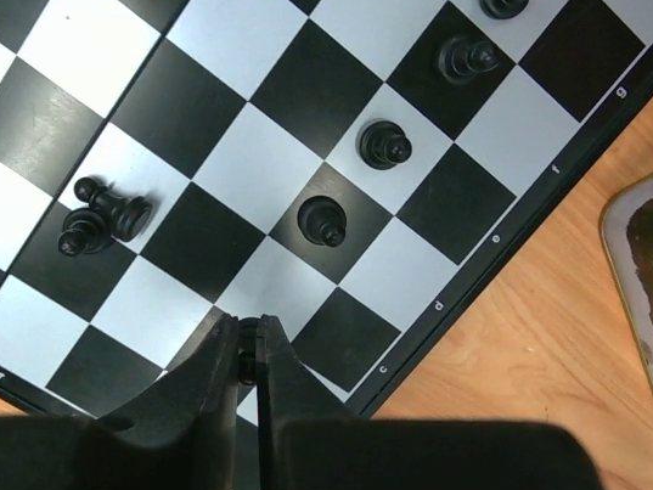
### How far is point (12, 386) from me, looking through this camera?
17.7 cm

### How far into the scene is point (628, 26), counting from the camera?
18.3 cm

### Which one is closer to the lens, point (293, 412) or point (305, 127), in this image?
Point (293, 412)

